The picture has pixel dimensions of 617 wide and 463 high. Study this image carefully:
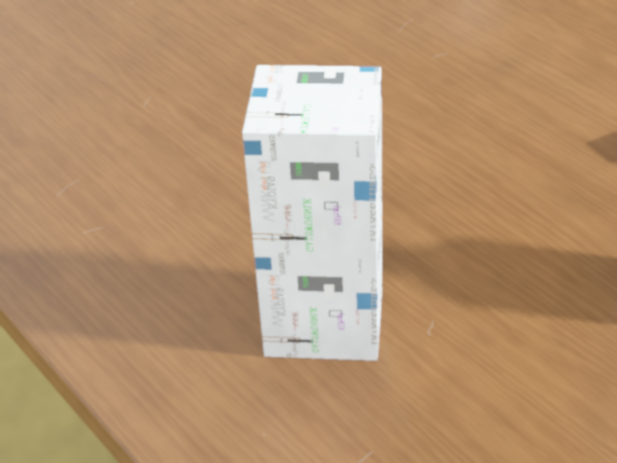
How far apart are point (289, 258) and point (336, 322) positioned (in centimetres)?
6.3

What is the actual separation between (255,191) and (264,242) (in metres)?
0.04

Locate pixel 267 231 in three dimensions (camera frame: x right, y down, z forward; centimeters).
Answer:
(-2.5, 0.0, 75.4)

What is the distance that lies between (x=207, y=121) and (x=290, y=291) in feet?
0.96

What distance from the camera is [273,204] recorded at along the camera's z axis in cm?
74.0

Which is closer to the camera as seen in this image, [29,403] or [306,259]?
[306,259]

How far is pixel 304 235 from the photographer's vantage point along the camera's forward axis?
75.4 centimetres

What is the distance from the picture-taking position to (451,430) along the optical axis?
2.545 feet

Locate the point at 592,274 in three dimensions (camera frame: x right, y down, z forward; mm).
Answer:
(204, 31, 878)

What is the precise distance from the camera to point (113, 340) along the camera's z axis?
33.42 inches

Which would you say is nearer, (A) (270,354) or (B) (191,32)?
(A) (270,354)

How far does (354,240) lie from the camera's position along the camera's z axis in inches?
29.66

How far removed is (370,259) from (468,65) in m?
0.38

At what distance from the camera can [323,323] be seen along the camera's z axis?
2.637ft

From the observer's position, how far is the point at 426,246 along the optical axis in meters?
0.91

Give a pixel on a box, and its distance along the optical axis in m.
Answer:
[316, 208], 0.739 m

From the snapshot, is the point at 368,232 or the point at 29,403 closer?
the point at 368,232

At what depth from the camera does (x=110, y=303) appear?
0.88 m
